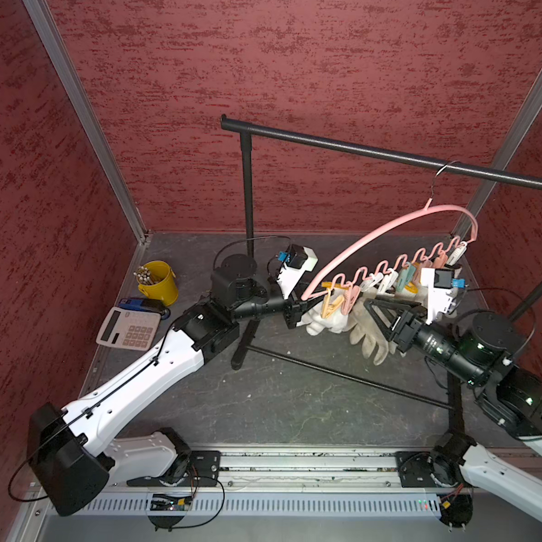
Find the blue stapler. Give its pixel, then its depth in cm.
(154, 306), 97.5 cm
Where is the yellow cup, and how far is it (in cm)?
(158, 281), 94.8 cm
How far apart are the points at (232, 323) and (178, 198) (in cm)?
73.9
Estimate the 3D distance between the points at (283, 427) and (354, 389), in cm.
21.1
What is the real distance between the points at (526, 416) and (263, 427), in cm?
56.7
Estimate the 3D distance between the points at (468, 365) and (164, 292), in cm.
79.4
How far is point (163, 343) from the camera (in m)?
0.490
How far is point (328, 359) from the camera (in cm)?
92.9
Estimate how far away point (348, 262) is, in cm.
49.3
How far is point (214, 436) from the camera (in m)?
0.802
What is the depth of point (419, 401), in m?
0.847
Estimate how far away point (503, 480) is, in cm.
57.7
